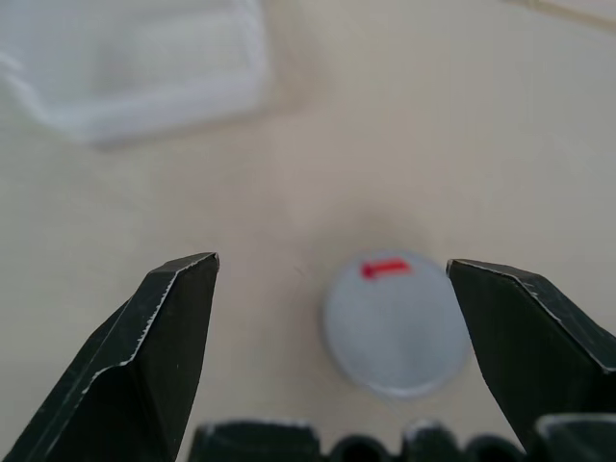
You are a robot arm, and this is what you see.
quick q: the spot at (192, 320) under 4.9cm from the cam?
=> no
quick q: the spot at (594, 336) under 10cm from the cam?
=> yes
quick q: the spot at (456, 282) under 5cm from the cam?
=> no
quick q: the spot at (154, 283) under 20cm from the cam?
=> yes
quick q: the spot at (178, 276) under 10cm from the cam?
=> yes
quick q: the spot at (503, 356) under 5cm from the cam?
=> no
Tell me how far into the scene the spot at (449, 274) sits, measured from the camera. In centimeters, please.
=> 10.1cm
